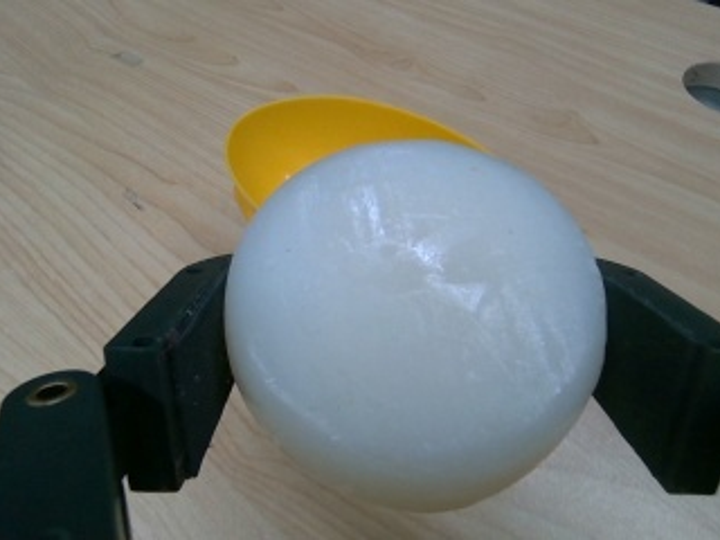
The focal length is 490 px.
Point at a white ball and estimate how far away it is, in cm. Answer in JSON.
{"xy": [415, 302], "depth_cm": 7.3}
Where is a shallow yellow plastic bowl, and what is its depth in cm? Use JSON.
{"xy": [295, 129], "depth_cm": 20.9}
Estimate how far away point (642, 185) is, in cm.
24.9
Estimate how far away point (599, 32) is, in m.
0.32
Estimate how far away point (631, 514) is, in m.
0.17
